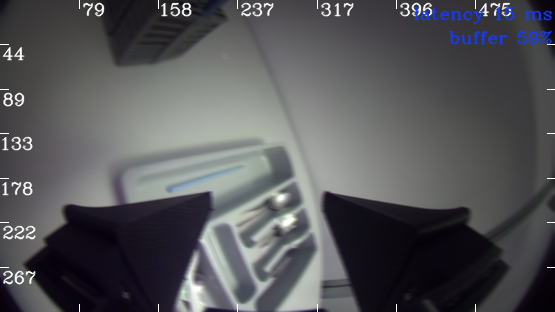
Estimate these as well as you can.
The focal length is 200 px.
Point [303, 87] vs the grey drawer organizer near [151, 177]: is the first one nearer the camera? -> no
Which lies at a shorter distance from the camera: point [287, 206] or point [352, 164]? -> point [287, 206]
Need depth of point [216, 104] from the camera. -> about 37.6 cm
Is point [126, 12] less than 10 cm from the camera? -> no
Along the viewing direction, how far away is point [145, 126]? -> about 22.3 cm
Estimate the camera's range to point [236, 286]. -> about 23.7 cm
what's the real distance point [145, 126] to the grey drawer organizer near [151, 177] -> about 7.4 cm
